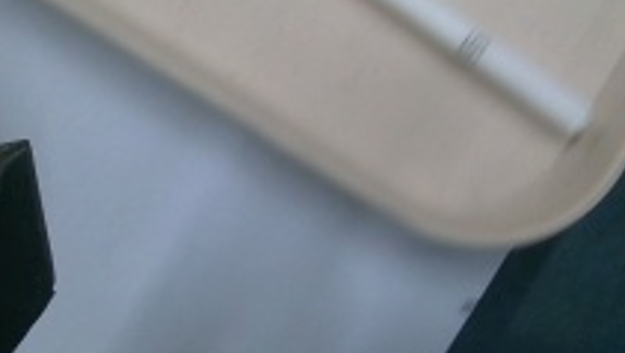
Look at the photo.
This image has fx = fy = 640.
1. Looking at this photo, what's the depth of pixel (57, 309)? No need to be exact. Reply in plain English.
Close to 14 centimeters.
2. From the camera's point of view, which is nearer: pixel (620, 330) or pixel (194, 126)? Reply in plain English.
Pixel (194, 126) sits closer.
3. Which of the two, pixel (460, 78) or pixel (558, 342), is further from the camera? Reply in plain English.
I think pixel (558, 342).
4. Find the distance between pixel (321, 90) and the camera. No need to be exact. Reply in plain English.
That's 15 centimeters.
